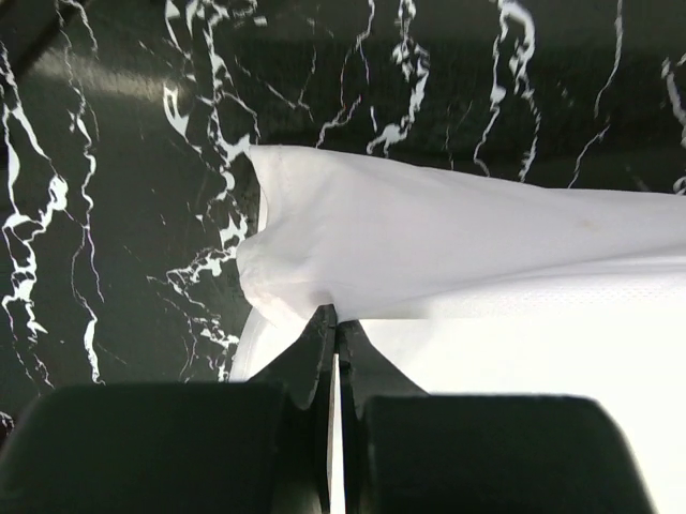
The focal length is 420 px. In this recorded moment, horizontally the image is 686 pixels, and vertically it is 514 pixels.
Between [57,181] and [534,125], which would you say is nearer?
[534,125]

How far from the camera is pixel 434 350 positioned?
262 mm

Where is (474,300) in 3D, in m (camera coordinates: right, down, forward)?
(0.066, 0.020, 0.213)

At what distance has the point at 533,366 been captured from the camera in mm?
263

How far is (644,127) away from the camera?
0.691ft

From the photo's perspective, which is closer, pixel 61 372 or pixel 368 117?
pixel 368 117

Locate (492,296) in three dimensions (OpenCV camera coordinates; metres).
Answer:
(0.076, 0.018, 0.213)

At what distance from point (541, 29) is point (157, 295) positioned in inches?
10.14

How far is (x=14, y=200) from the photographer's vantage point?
9.67 inches

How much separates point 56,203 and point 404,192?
0.204 m

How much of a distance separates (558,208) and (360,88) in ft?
0.394

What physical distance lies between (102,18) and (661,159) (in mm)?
298

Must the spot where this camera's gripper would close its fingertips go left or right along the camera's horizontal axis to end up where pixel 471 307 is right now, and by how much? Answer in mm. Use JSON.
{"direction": "right", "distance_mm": 67}

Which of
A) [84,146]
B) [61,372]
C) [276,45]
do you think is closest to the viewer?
[276,45]

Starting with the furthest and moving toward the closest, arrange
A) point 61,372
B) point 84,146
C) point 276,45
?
1. point 61,372
2. point 84,146
3. point 276,45

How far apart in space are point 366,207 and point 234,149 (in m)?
0.079

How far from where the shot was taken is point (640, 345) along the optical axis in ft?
0.806

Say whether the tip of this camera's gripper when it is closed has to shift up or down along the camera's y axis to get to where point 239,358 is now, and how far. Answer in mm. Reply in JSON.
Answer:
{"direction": "down", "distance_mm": 43}

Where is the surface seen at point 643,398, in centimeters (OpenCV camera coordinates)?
(19.4, 8.9, 26.8)

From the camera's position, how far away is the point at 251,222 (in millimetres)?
240

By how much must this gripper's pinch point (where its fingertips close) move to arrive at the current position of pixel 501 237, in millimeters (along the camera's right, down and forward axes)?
(84, -32, 70)

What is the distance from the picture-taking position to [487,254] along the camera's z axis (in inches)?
8.64

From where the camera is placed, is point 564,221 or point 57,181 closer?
point 564,221

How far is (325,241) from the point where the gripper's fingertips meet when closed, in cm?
7.4

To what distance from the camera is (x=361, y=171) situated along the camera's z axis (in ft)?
0.717

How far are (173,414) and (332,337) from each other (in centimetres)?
8.1

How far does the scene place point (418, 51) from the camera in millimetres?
207
